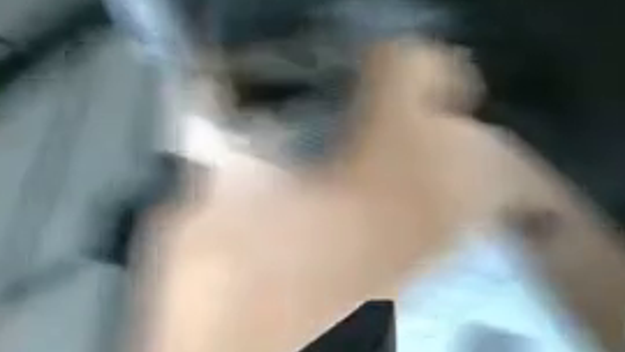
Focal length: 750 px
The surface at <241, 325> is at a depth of 27.8 cm.
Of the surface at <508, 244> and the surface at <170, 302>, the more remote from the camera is the surface at <170, 302>.
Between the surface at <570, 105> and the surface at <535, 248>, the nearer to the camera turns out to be the surface at <570, 105>.
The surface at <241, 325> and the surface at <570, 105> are 15.9 cm apart.
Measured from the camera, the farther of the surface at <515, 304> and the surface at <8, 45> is the surface at <8, 45>.
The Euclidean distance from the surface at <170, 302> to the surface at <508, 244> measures 15.2 cm.
